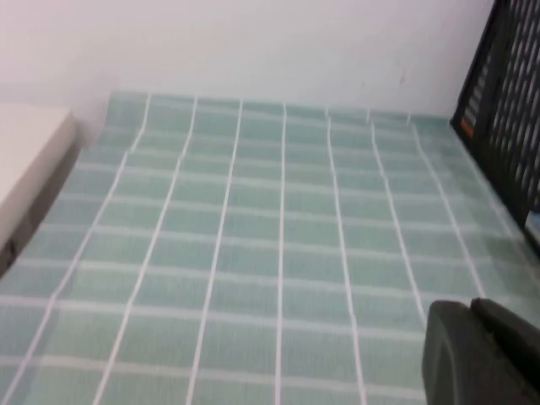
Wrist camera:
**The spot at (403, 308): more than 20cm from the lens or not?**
yes

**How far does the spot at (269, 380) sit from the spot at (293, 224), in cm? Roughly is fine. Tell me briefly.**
The distance of the spot at (293, 224) from the spot at (269, 380) is about 15cm.

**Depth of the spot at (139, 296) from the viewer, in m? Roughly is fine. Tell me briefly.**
In camera coordinates, the spot at (139, 296) has a depth of 0.35m.

